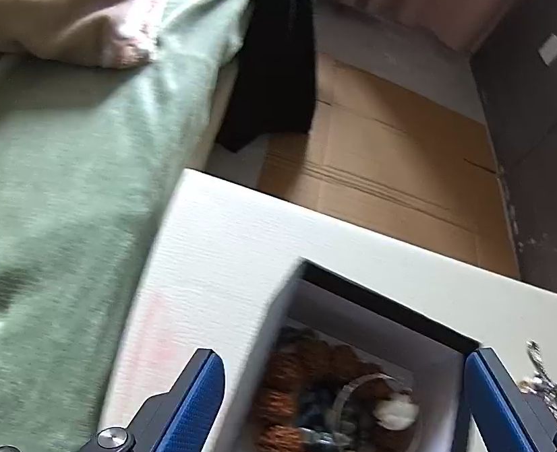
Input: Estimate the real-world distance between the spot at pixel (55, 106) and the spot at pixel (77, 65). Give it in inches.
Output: 1.8 in
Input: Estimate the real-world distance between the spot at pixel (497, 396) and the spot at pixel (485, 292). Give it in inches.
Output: 8.7 in
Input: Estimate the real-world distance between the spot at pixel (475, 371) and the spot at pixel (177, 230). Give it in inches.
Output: 7.1 in
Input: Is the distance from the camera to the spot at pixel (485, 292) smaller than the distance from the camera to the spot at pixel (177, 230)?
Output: no
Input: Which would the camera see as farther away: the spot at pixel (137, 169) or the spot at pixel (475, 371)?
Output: the spot at pixel (137, 169)
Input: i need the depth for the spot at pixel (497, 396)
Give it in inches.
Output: 3.2 in
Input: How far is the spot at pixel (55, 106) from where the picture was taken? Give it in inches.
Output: 10.0 in
